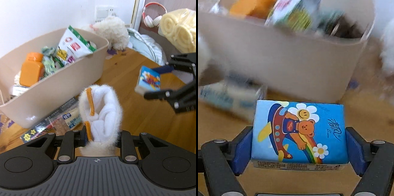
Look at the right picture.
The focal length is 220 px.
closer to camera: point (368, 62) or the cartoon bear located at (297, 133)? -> cartoon bear located at (297, 133)
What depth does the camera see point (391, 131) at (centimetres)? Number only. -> 27.1
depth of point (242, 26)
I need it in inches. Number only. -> 9.8
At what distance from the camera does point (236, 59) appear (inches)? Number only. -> 11.5
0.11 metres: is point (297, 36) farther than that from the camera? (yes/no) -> yes
